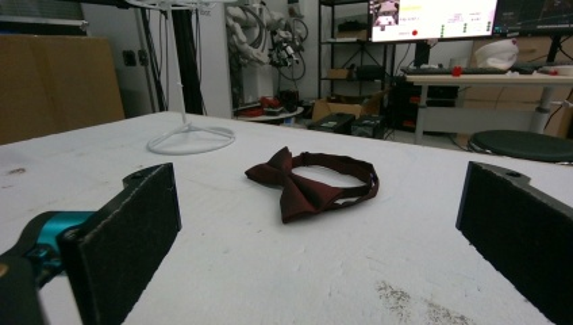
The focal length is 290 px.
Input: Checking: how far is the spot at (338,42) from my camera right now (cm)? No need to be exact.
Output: about 308 centimeters
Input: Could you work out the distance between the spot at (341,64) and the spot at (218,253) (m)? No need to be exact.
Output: about 3.47 meters
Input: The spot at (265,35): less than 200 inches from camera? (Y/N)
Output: Y
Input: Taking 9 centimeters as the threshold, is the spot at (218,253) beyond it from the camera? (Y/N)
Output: Y
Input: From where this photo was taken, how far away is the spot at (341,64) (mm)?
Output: about 3399 millimeters
